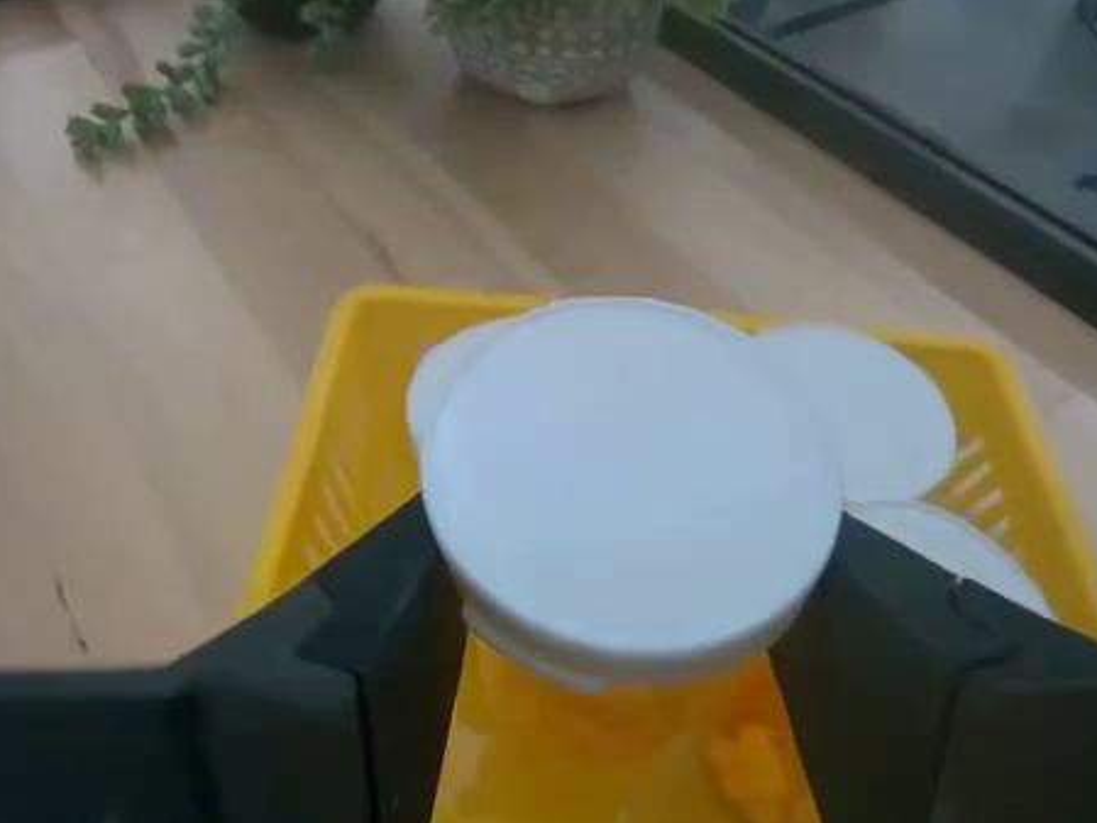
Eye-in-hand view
> teleop here, will the white cap located at (629, 477) fit between the pads at 70 mm open?
Yep
> Distance, the white cap located at (629, 477) to the basket located at (348, 479)? Use millimetres. A rough figure will do. Tell me briefly.
About 92 mm, straight-line.
> Could you estimate how far the basket located at (348, 479) is from the camera? Use millimetres. A rough figure will do. Tell me briefly.
It's roughly 162 mm from the lens.
